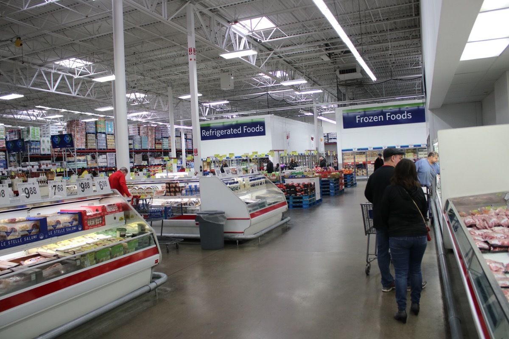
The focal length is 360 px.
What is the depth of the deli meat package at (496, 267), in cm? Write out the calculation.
Edges: (486, 259), (505, 271)
Real size ≈ 16.1 cm
Size in the image = sqrt((505 - 486)^2 + (271 - 259)^2) = 22 px
Depth = focal length * real size / size in the image = 360 * 16.1 / 22 = 263.5 cm
